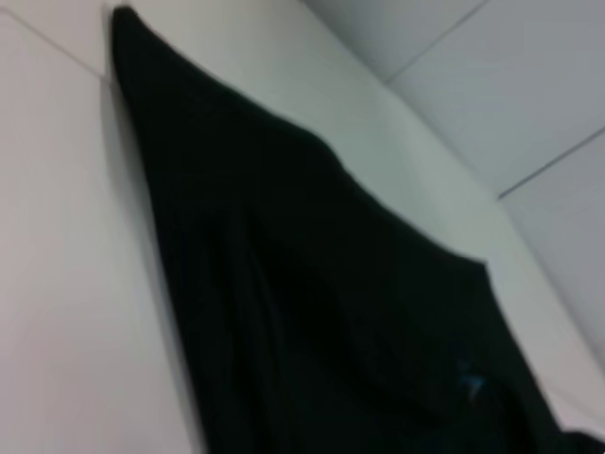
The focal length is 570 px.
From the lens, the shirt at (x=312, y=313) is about 33.6 cm away.
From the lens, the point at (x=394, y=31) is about 96.3 cm away.
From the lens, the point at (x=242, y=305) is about 28.3 cm away.
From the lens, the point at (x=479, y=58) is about 100.0 cm away.
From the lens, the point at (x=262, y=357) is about 27.1 cm away.
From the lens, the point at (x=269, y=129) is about 44.6 cm away.
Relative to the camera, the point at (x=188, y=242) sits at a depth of 28.5 cm.
